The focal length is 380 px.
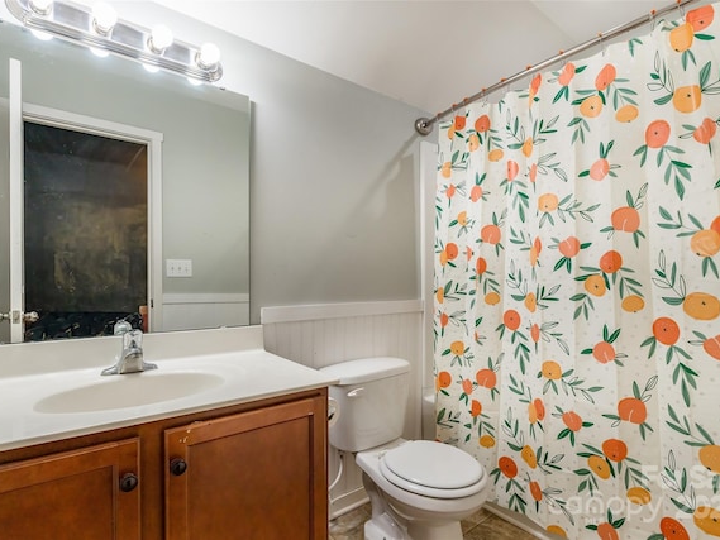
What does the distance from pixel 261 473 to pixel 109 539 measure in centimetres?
32

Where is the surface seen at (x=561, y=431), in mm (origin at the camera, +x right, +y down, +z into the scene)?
(758, 609, 1400)

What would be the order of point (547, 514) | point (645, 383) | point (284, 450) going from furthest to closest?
1. point (547, 514)
2. point (645, 383)
3. point (284, 450)

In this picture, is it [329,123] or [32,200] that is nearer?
[32,200]

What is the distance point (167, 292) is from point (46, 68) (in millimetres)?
760

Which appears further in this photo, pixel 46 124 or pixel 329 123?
pixel 329 123

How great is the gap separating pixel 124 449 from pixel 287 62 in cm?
150

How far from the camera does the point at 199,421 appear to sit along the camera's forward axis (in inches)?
35.0

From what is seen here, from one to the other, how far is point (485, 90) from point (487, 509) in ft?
6.46

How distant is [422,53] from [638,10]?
1070mm

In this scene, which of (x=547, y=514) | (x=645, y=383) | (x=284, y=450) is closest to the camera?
(x=284, y=450)

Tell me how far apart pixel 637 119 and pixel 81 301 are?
1.87m

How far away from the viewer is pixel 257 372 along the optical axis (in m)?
1.17

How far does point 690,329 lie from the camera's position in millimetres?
1107

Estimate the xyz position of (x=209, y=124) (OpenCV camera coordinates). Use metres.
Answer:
(-0.56, -0.55, 1.42)

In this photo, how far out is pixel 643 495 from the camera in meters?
1.22

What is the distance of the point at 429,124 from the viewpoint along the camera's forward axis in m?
2.06

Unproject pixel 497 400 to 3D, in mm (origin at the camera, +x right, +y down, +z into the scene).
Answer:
(608, 574, 1643)

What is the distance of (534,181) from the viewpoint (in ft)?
4.83

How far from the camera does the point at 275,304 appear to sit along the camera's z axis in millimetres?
1572

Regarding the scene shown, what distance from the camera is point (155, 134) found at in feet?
4.35

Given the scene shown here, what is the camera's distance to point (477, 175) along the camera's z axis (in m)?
1.70

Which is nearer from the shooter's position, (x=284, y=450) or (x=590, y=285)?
(x=284, y=450)
